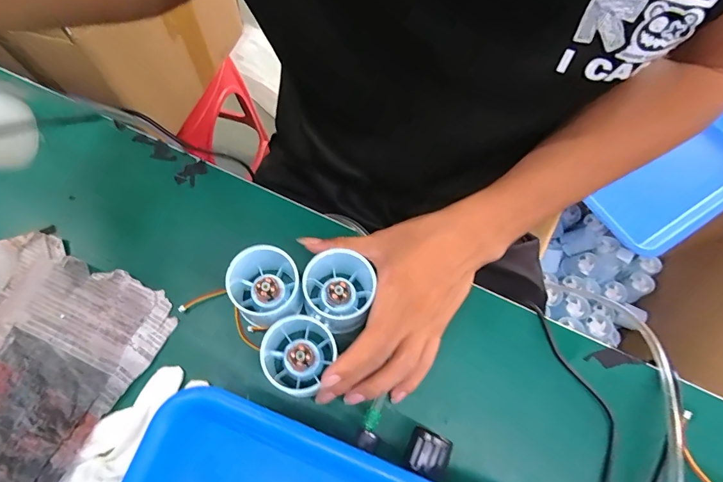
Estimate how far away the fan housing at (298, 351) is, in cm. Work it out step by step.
Endpoints: (300, 314), (300, 397)
Real size ≈ 6.2 cm
Size in the image = 397 − 314 = 83 px
Focal length ≈ 370 px
Depth = focal length × real size ÷ size in the image = 370 × 6.2 ÷ 83 = 27.6 cm
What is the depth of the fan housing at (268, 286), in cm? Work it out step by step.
Endpoints: (264, 244), (264, 328)
Real size ≈ 6.4 cm
Size in the image = 328 − 244 = 84 px
Depth = focal length × real size ÷ size in the image = 370 × 6.4 ÷ 84 = 28.2 cm
